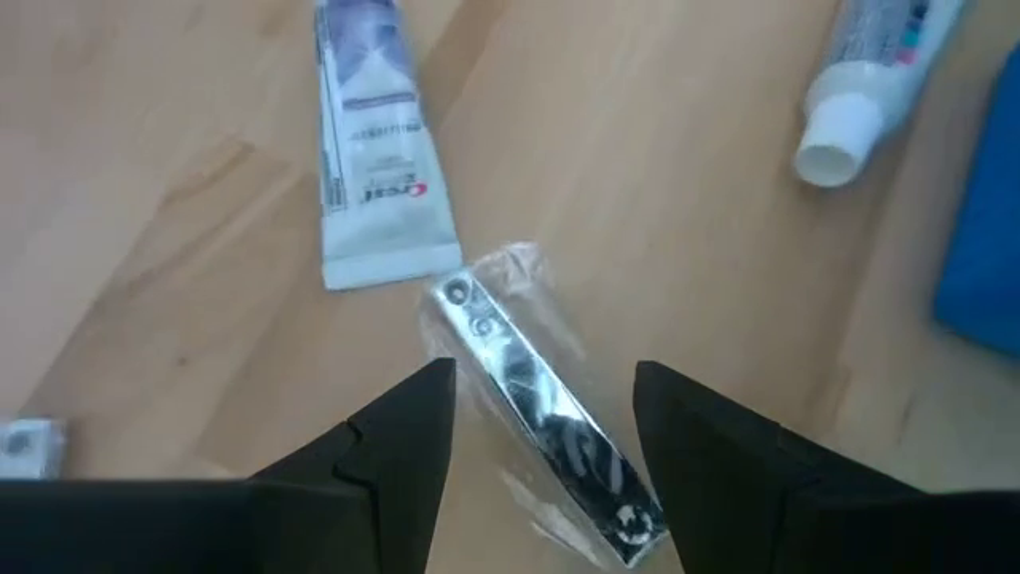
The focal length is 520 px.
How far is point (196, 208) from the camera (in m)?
0.144
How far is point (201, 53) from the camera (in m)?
0.157
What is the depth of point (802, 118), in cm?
15.1
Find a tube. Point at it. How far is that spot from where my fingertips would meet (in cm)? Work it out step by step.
Where the fingertips would meet: at (556, 378), depth ≈ 10.9 cm
Tube: at (890, 34), depth ≈ 13.8 cm
Ahead = object depth - fingertip depth = 13.8 - 10.9 = 2.9 cm
Right of the fingertips ≈ 9.3 cm
Down from the fingertips ≈ -8.8 cm
Straight-line distance = √(ahead² + right² + down²) = √(2.9² + 9.3² + (-8.8)²) = 13.1 cm
